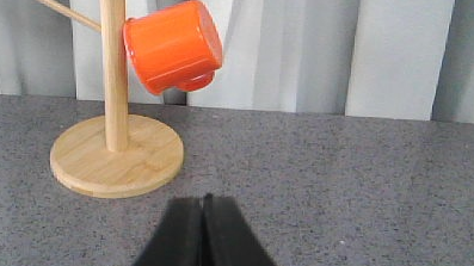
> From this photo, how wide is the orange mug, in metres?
0.083 m
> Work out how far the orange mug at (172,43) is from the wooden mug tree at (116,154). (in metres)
0.142 m
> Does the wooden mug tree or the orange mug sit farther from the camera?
The wooden mug tree
